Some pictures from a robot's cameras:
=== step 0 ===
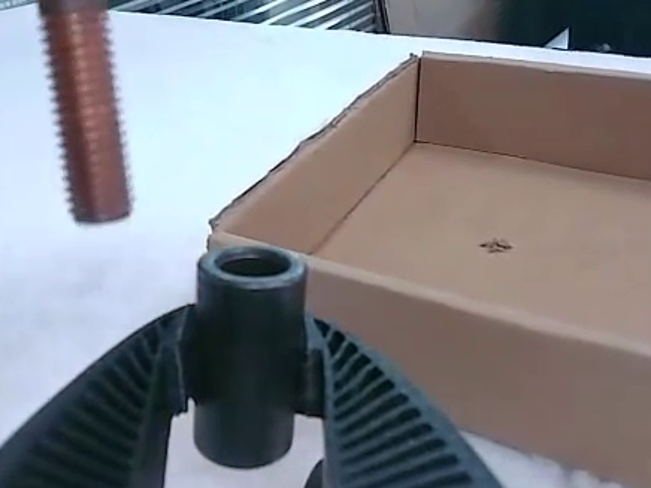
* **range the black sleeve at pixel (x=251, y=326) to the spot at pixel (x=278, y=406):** 1.7 cm
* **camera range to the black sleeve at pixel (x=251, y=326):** 11.2 cm
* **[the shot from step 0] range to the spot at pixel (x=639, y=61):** 37.8 cm
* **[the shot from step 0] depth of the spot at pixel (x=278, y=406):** 11.9 cm
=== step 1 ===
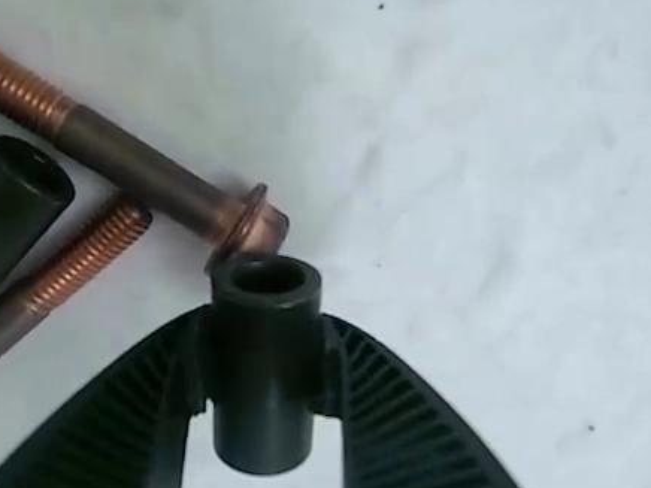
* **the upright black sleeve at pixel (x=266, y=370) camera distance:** 11.5 cm
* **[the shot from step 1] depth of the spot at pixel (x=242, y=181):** 13.4 cm
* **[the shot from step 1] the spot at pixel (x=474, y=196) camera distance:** 14.0 cm
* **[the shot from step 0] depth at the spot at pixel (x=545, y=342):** 15.2 cm
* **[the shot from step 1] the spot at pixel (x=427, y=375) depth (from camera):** 15.4 cm
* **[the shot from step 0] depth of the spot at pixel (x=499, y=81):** 27.6 cm
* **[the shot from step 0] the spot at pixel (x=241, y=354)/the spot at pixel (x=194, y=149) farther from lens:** The spot at pixel (x=194, y=149)
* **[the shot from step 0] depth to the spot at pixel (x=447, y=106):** 29.4 cm
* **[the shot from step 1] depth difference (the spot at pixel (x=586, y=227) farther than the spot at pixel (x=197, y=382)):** 2.7 cm
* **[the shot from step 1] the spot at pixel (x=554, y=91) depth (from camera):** 13.4 cm
